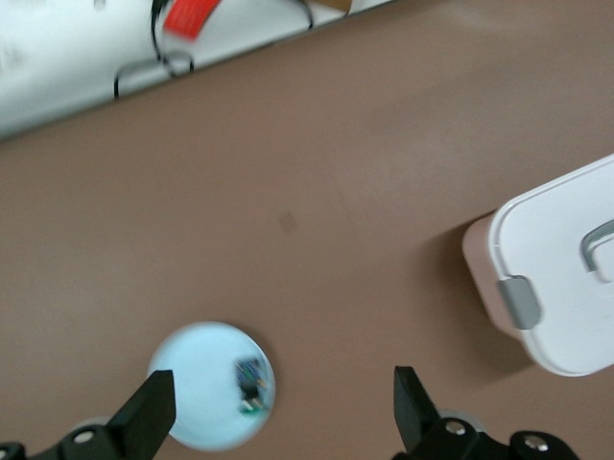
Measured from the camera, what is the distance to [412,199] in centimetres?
60.9

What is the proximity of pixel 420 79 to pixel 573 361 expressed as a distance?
1.543 ft

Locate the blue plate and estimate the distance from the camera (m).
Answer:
(197, 392), 0.575 m

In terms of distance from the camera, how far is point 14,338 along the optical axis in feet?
1.864

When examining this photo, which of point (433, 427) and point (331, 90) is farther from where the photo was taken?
point (331, 90)

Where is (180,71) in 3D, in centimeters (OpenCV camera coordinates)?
(-20.9, -26.4, 59.9)

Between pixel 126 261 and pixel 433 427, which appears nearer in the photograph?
pixel 433 427

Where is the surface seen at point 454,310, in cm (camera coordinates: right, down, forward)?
(23.4, 12.3, 60.2)

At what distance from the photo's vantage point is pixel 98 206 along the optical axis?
58.4 centimetres

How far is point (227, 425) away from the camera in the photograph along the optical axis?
0.571 metres

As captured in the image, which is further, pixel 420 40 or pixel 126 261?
pixel 420 40

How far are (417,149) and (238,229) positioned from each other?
1.054 feet

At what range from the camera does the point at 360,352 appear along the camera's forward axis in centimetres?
59.2

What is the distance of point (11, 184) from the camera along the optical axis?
0.580 m

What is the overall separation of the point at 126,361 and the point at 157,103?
0.413 m

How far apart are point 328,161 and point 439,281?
26.6 cm

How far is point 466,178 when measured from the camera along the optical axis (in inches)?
24.21

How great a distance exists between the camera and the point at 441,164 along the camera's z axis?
61.4 cm

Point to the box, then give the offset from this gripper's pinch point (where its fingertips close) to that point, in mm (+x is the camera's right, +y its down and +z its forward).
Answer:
(556, 287), offset (316, 4, 291)
